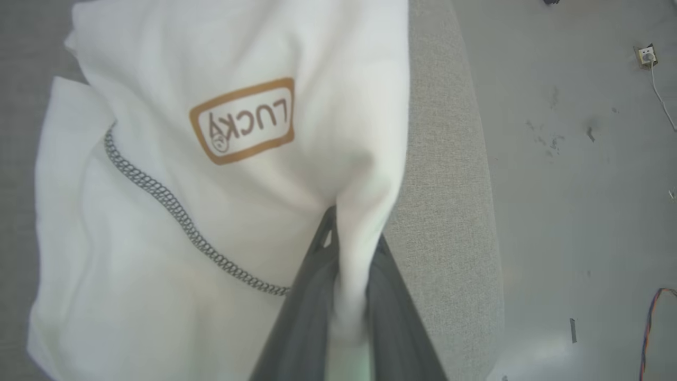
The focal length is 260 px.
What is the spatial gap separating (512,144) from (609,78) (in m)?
0.704

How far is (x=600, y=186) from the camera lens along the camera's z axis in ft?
2.922

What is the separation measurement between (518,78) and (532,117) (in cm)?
13.9

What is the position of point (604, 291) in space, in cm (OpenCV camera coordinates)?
(87.4, 33.6, 82.4)

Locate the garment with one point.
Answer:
(174, 174)

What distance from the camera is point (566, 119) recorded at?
89.0 cm

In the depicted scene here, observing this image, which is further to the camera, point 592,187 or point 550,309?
point 592,187

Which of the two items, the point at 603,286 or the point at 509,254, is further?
the point at 603,286

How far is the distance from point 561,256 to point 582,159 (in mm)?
366

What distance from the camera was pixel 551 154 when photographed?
32.99 inches

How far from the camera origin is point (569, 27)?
3.277 ft

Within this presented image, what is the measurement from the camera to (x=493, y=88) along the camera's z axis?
0.807 m

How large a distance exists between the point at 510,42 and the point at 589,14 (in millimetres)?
601

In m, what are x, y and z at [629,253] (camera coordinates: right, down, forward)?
(1.040, 0.231, 0.892)

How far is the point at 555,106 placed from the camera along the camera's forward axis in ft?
2.901

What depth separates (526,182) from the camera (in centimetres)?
78.3

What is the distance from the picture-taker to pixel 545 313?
2.424ft

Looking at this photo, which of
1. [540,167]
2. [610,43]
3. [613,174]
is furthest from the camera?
[610,43]
